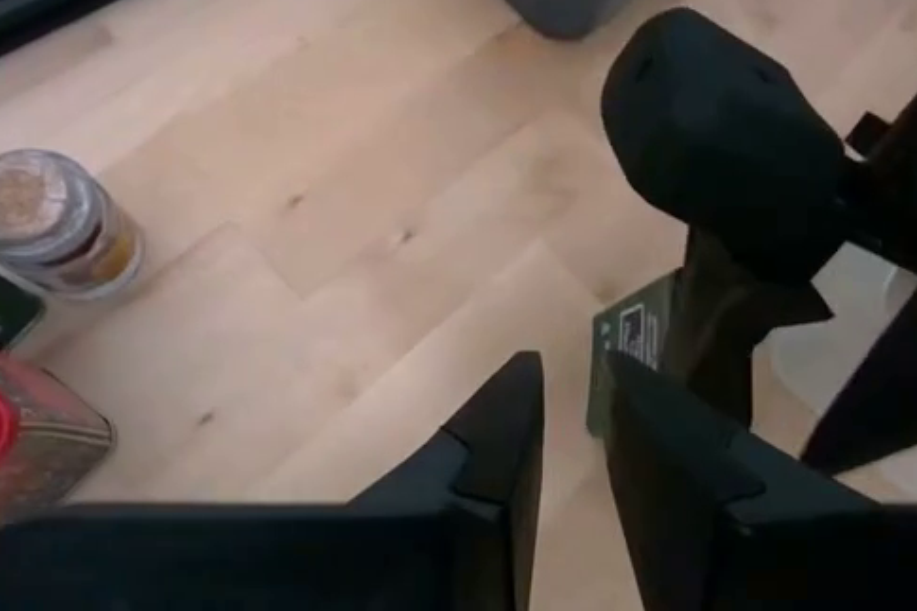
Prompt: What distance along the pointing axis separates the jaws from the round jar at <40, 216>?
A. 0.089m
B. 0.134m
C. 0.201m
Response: A. 0.089m

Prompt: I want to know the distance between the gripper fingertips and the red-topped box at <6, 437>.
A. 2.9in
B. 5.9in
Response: B. 5.9in

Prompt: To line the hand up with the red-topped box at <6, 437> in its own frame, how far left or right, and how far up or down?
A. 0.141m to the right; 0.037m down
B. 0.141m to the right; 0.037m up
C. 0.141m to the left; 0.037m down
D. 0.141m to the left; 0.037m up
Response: C. 0.141m to the left; 0.037m down

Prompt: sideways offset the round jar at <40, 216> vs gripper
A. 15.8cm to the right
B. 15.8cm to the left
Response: B. 15.8cm to the left

